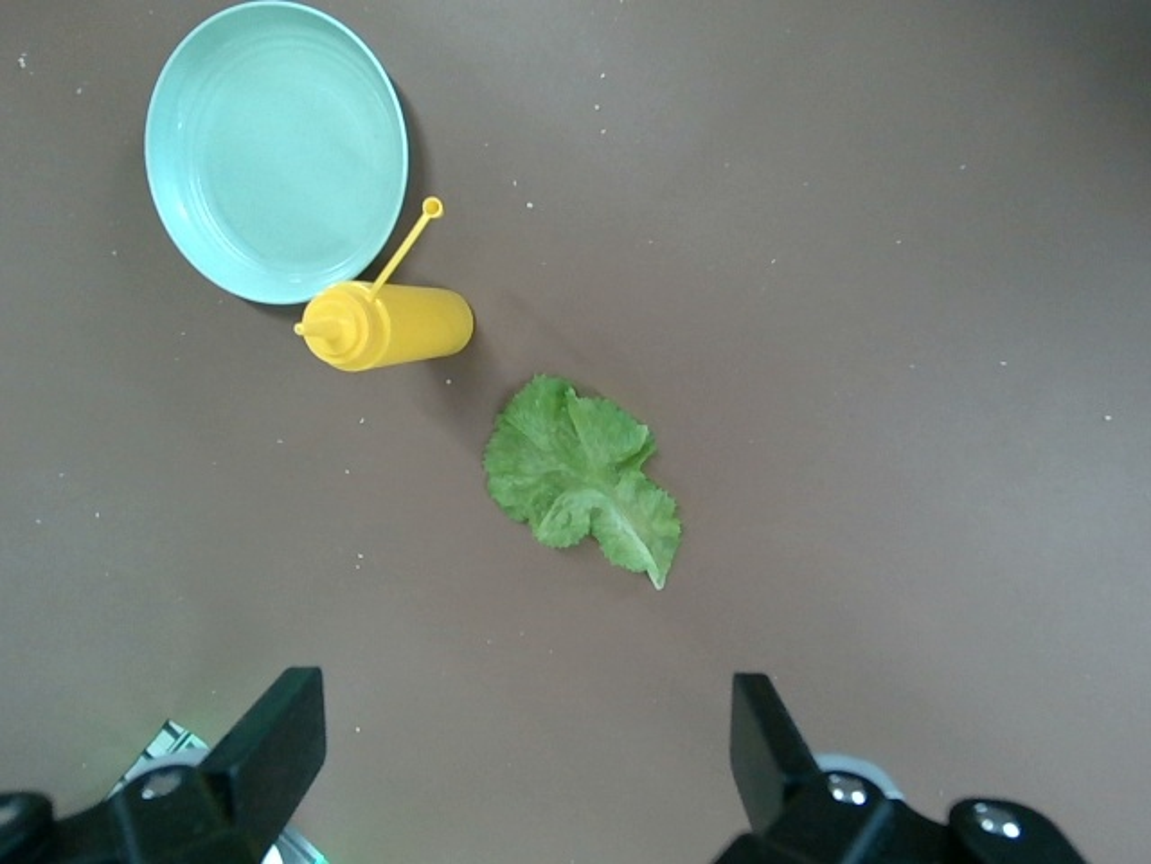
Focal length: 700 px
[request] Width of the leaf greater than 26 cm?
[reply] no
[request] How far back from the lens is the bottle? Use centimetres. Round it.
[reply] 37
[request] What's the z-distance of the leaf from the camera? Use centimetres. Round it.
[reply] 49
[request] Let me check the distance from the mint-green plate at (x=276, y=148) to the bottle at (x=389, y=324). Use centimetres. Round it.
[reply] 23
